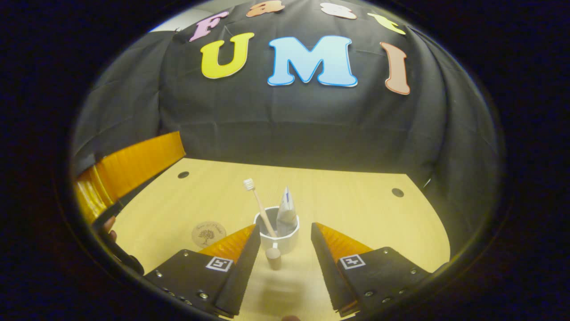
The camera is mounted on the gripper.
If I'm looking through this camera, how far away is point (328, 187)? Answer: 46.1 cm
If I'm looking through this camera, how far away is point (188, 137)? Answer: 70.5 cm
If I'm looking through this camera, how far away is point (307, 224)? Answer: 31.6 cm
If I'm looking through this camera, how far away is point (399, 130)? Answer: 46.8 cm
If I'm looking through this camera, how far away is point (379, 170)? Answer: 58.5 cm
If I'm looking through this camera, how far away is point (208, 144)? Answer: 70.6 cm
